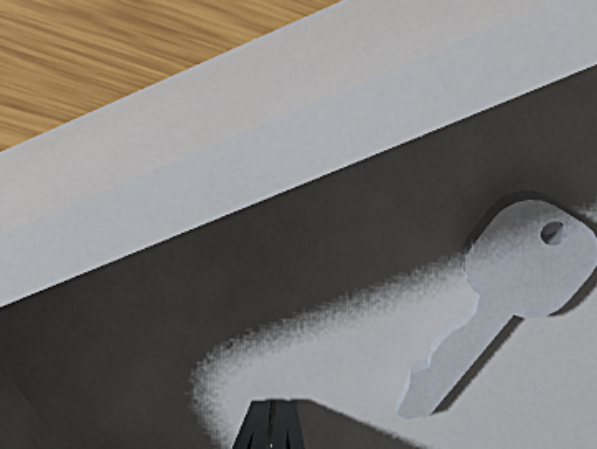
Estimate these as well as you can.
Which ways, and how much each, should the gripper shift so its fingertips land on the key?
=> 3.6 centimeters right, 2.7 centimeters up and 0.1 centimeters back
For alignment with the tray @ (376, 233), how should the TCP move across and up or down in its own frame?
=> 1.7 centimeters right and 3.4 centimeters up
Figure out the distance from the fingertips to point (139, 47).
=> 6.5 centimeters
